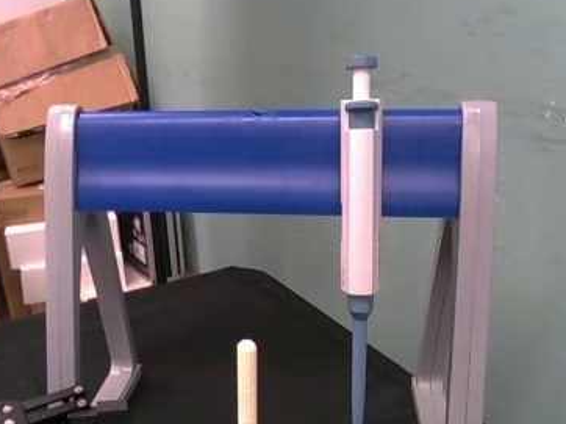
I need to know: is the spot at x=80, y=423 over 0.22 metres from the camera?
yes
Along the viewing direction, how far away is the spot at x=336, y=208?
approximately 0.410 metres
Checking: how far is the spot at x=404, y=33 from my camera right now?
approximately 0.909 metres
Which is farther out, the spot at x=483, y=216 or the spot at x=240, y=91?
the spot at x=240, y=91
Distance from the spot at x=483, y=216 to the spot at x=537, y=43?
approximately 0.421 metres
How far back from the lens is the spot at x=376, y=338?
approximately 1.104 metres
Compute the norm of the vector from the spot at x=336, y=208 to the spot at x=240, y=91.
approximately 0.986 metres
